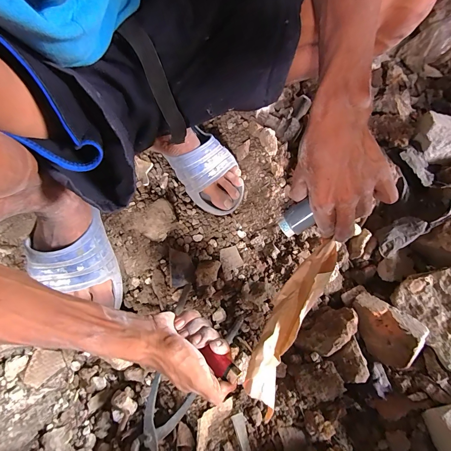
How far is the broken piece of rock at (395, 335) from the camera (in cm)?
44.6
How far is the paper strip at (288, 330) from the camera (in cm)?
34.3
